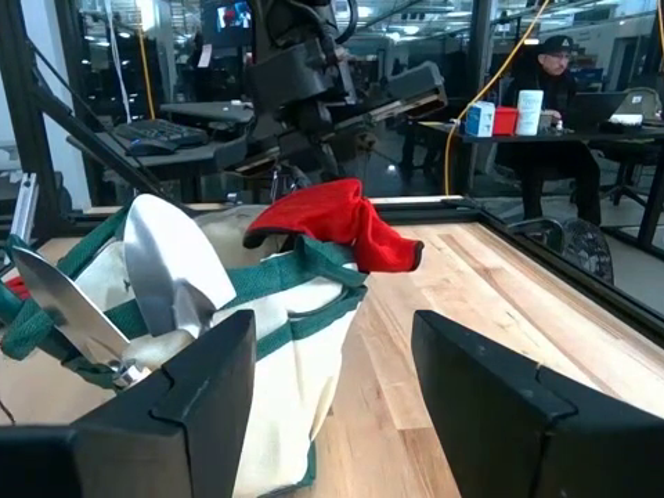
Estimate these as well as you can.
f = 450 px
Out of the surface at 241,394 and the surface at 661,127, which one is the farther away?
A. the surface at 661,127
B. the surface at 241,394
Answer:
A
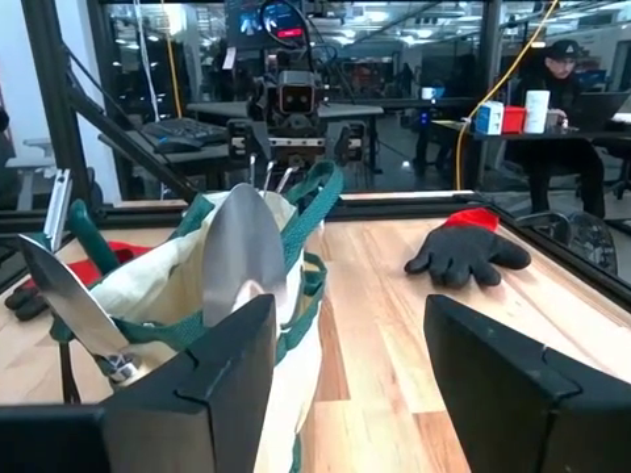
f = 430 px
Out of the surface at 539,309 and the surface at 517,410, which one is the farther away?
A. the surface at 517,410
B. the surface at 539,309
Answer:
B
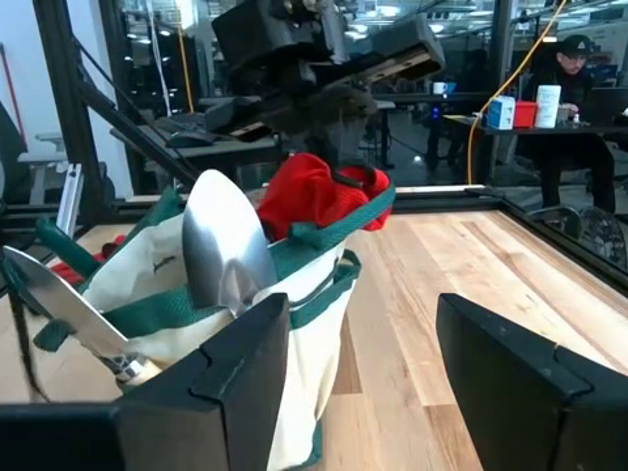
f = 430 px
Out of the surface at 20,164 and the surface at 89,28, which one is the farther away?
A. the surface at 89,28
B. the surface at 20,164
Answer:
A
